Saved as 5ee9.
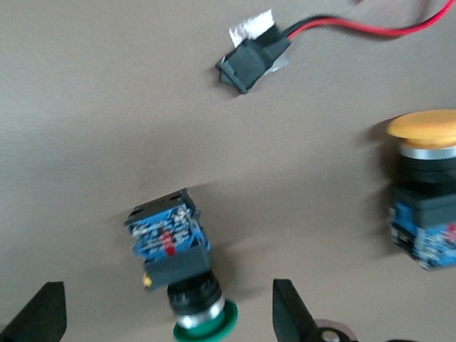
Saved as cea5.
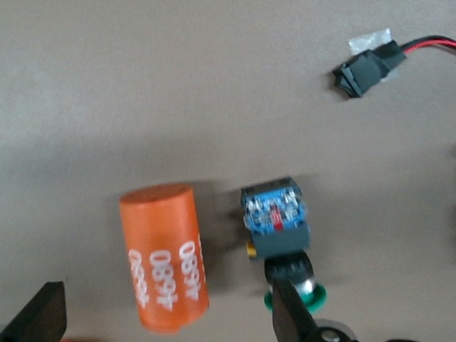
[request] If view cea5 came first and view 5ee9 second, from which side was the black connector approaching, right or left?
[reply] Right
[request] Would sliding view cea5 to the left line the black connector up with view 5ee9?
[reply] Yes
